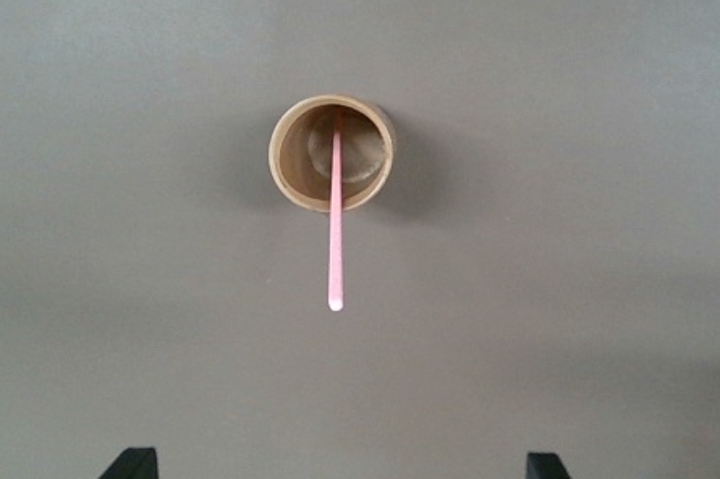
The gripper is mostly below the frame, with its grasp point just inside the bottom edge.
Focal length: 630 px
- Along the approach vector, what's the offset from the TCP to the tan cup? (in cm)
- ~33.2 centimetres.
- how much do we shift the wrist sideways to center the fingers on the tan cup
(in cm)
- Left 5.7 centimetres.
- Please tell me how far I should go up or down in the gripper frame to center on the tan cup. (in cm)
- Up 8.3 centimetres.
